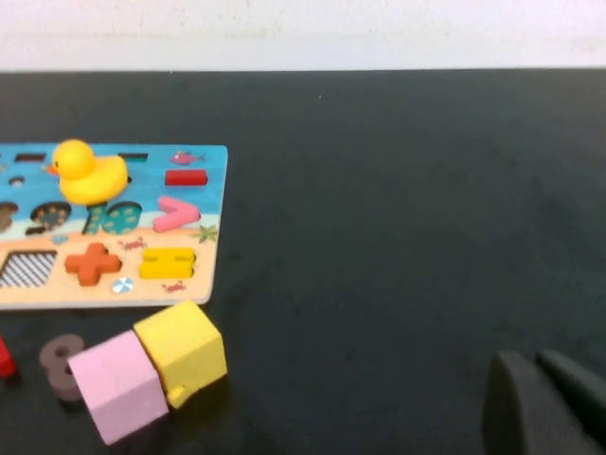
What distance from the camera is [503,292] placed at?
36.2 centimetres

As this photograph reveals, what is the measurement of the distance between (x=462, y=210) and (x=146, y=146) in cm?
25.5

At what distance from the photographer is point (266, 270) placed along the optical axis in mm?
373

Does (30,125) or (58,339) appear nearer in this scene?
(58,339)

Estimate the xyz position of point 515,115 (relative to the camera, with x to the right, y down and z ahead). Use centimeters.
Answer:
(19.8, -10.8, 52.0)

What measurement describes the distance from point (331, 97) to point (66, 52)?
26.1 centimetres

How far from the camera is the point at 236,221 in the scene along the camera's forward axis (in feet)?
1.34

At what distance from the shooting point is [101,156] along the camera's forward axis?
0.46 metres

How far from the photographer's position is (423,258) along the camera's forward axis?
38.4 cm

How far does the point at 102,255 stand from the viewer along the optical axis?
0.37 meters

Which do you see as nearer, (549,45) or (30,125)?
(30,125)

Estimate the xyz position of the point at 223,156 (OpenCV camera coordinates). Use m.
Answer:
(-0.058, -0.063, 0.461)

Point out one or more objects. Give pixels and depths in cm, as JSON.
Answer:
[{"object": "yellow cube", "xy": [182, 350], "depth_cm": 28.6}]

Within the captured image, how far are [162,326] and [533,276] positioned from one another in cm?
23.7

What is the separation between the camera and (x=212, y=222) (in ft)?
1.32

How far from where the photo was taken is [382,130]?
0.50 metres

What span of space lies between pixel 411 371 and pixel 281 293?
92mm

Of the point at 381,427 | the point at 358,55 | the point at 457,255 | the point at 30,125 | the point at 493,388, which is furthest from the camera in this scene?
the point at 358,55
